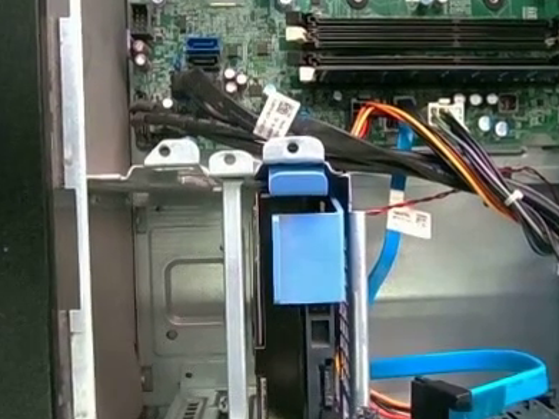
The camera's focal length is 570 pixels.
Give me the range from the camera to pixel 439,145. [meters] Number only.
0.254

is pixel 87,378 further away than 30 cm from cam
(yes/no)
No

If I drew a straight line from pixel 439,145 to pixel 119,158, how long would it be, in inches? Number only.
6.0

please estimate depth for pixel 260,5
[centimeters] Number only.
30.2

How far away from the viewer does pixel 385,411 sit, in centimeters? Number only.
21.6

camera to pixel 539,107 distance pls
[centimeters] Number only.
30.7

